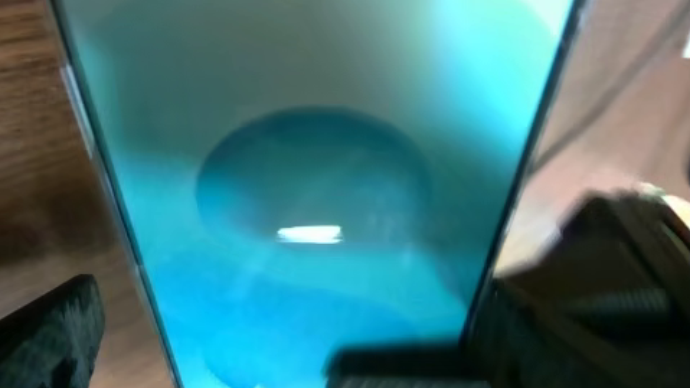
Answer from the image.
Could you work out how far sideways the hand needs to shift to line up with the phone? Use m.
right 0.003 m
